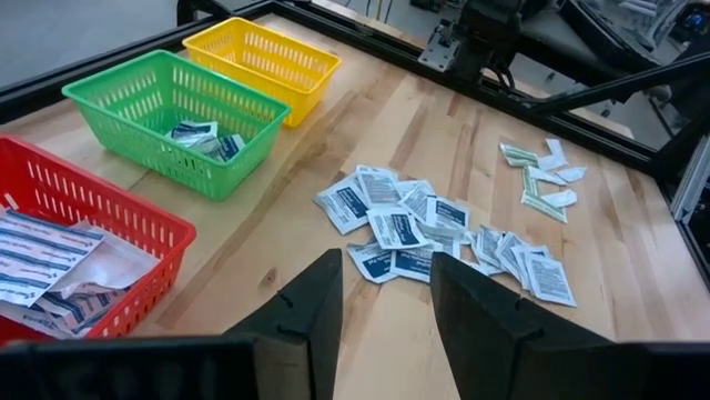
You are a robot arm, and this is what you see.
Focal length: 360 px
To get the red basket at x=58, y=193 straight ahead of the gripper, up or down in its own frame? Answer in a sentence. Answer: For pointing at the red basket at x=58, y=193, the required vertical shift in the gripper's frame is down.
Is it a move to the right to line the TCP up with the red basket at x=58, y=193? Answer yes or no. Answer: No.
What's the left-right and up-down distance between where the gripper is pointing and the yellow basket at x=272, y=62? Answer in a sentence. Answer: Shift it 12.6 cm to the left and 6.8 cm up.
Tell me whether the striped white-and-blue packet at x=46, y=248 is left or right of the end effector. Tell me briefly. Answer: Should be left.
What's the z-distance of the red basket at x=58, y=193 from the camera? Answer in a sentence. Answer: I'd estimate 24.7 cm.
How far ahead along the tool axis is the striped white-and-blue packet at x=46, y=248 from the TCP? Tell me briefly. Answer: Around 10.0 cm forward.
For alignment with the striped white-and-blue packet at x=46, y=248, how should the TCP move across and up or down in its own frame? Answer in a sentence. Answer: The alignment correction needed for the striped white-and-blue packet at x=46, y=248 in gripper coordinates is 20.4 cm to the left and 4.6 cm down.
